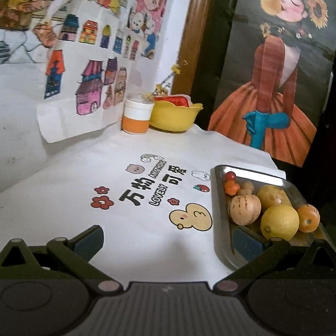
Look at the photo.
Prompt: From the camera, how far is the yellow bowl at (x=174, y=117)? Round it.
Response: about 24 inches

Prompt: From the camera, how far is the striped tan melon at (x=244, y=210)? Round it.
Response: about 10 inches

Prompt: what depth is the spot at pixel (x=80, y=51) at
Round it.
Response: about 11 inches

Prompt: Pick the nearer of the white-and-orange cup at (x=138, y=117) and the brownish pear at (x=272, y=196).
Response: the brownish pear

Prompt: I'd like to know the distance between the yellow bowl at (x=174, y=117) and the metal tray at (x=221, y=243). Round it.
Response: about 18 inches

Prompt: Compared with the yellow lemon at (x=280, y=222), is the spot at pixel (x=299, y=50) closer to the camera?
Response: no

